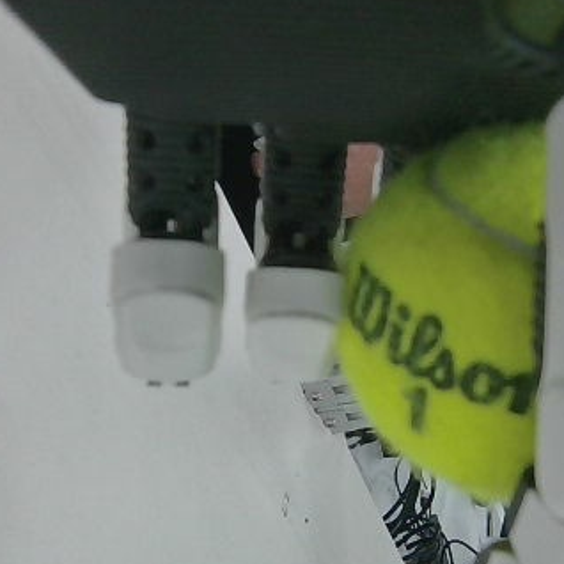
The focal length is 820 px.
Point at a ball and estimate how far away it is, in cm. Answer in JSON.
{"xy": [463, 350], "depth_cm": 9.4}
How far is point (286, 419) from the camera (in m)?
0.637
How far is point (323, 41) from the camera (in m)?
0.082
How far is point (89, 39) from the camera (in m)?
0.085
